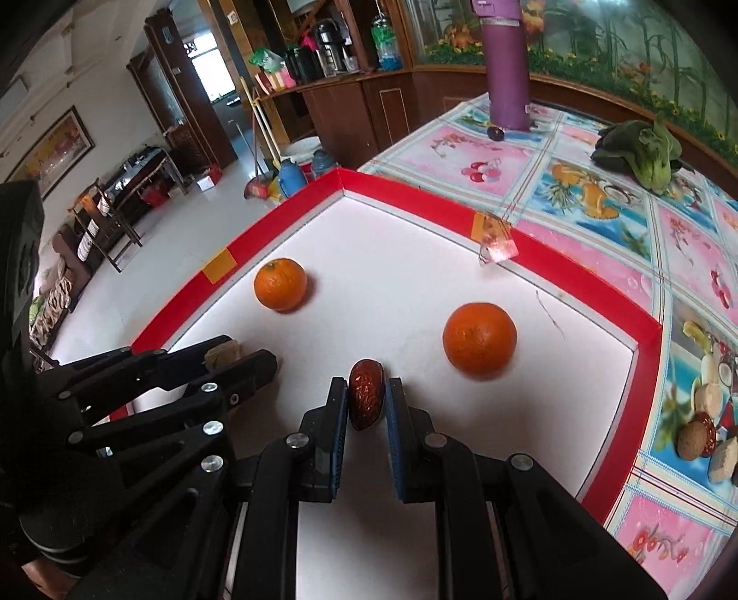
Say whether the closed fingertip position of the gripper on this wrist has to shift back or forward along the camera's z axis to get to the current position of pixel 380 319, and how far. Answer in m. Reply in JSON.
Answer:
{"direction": "forward", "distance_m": 0.026}

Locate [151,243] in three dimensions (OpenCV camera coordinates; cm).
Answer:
(-213.2, -68.3, 218.0)

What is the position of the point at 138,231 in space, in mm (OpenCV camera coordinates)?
(-2828, -1010, 2594)

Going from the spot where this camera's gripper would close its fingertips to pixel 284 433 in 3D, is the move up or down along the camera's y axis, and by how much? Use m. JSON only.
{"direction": "down", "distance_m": 0.023}

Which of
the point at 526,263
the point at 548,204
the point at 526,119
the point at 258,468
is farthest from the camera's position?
the point at 526,119

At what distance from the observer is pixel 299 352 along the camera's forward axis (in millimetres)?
153

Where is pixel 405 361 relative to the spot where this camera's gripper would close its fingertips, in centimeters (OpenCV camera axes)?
(1.9, -1.2, 1.0)

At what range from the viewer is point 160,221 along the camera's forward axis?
8.106 feet

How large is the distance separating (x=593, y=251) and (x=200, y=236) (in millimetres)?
2323

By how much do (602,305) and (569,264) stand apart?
0.031m

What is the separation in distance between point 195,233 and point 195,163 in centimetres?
193.5

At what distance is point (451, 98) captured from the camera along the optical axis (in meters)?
0.943

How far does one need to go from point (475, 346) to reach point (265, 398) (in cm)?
10.8

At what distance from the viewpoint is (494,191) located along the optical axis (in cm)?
21.8

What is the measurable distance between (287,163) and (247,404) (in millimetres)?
1559

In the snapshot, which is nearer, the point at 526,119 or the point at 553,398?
the point at 553,398

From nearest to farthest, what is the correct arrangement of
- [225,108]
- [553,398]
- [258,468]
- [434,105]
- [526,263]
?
[258,468] < [553,398] < [526,263] < [434,105] < [225,108]

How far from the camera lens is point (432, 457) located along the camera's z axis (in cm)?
7.2

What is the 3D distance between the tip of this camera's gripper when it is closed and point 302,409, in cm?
3.5

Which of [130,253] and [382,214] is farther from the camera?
[130,253]

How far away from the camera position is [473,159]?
258 millimetres

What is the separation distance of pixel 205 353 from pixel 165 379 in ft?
0.092

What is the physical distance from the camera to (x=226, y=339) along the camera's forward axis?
0.149 meters

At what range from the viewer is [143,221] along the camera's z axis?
8.973 feet

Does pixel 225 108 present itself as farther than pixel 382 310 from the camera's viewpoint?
Yes

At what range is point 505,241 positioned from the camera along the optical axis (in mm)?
139

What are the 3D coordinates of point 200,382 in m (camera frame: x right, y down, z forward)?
(-0.069, 0.029, 0.102)
